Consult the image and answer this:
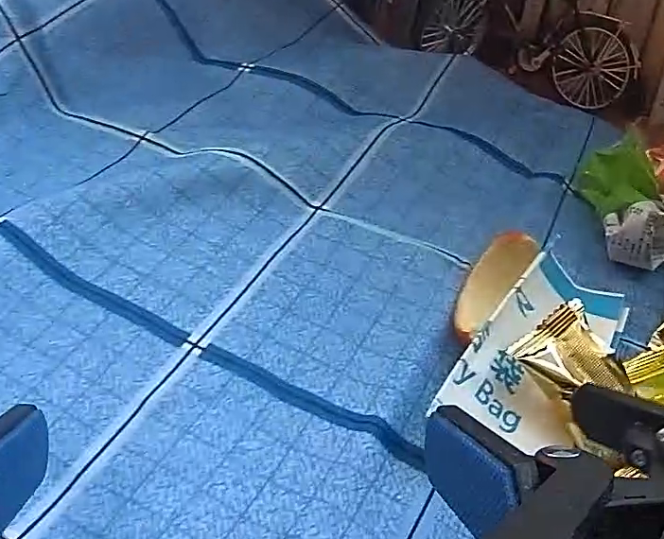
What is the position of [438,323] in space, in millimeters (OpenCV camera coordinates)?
(46, 23, 299)

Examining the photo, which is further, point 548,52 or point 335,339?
point 548,52

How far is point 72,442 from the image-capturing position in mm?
234

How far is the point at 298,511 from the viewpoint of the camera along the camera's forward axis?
0.748ft

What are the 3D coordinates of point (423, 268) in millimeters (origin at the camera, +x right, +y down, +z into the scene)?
(42, -1, 325)

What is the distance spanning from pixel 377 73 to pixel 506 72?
115mm

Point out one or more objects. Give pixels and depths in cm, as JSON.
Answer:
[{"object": "bag", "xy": [493, 396], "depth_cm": 26.5}]

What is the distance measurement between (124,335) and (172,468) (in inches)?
2.57

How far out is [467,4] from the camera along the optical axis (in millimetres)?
469

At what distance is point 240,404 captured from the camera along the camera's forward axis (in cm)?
25.7

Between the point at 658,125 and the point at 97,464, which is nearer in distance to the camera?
the point at 97,464

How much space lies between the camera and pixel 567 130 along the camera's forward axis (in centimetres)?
44.3

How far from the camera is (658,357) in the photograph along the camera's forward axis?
290mm

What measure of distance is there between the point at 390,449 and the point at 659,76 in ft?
1.288

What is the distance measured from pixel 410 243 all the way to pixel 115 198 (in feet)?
0.459

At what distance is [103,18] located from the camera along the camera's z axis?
1.291ft

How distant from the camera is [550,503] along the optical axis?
0.085 metres

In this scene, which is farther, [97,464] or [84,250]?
[84,250]
